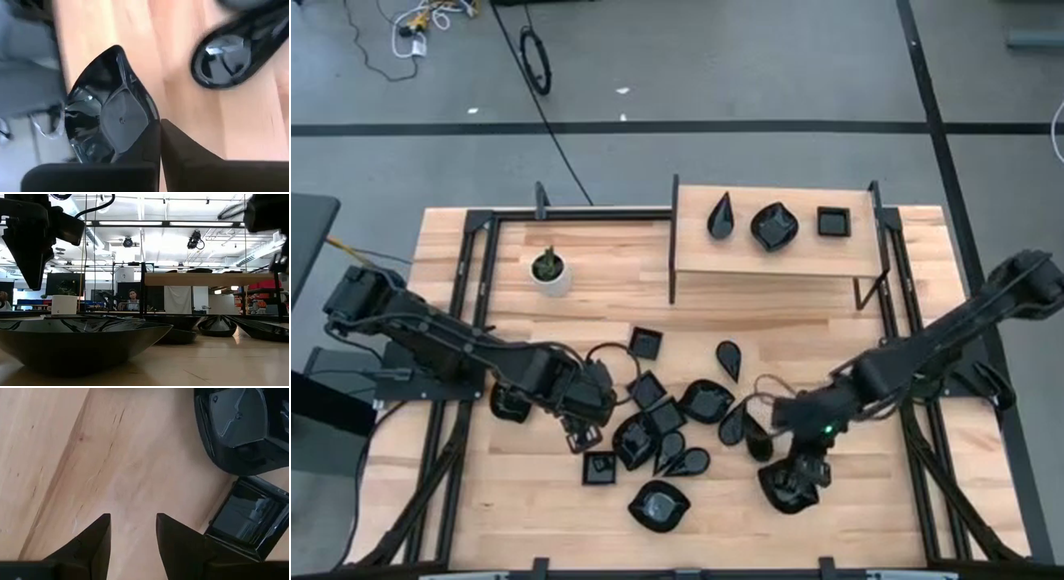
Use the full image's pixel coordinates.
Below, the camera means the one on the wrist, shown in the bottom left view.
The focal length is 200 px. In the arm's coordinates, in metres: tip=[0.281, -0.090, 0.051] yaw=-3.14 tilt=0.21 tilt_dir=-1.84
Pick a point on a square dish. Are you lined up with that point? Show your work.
Square dish: at (252, 521)
Where the gripper would land: (125, 501)
Gap right in the picture ~ 0.111 m
Gap up in the picture ~ -0.017 m
Picture right, in the arm's axes = (cos(yaw), sin(yaw)) = (cos(-3.14), sin(-3.14)) = (-1.000, -0.002)
Picture up, in the arm's axes = (-sin(yaw), cos(yaw)) = (0.002, -1.000)
Move = gap right * picture right + gap up * picture up = 0.111 * (-1.000, -0.002) + (-0.017) * (0.002, -1.000) = (-0.111, 0.017) m
New position = tip + move = (0.281, -0.090) + (-0.111, 0.017) = (0.170, -0.073) m
Distance to move = sqrt((-0.111)**2 + 0.017**2) = 0.112 m
Lined up (within 0.02 m)? 0.112 >= 0.02, so no
